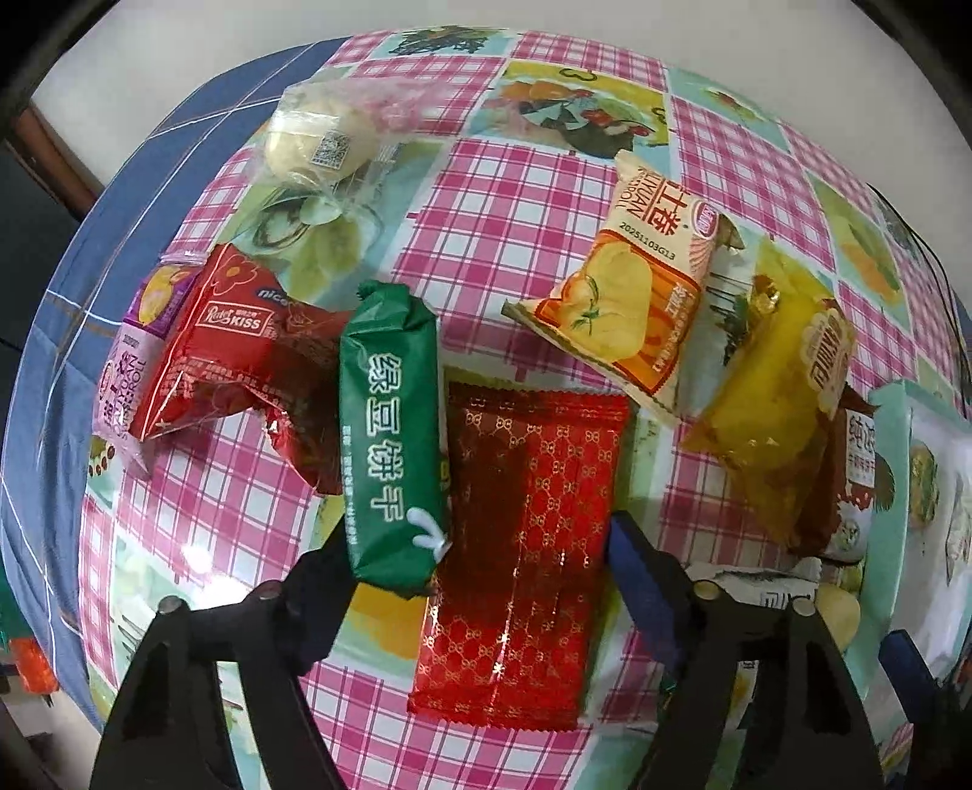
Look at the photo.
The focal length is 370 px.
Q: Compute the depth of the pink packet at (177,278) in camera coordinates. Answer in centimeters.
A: 11.0
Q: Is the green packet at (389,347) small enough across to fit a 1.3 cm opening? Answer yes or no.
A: No.
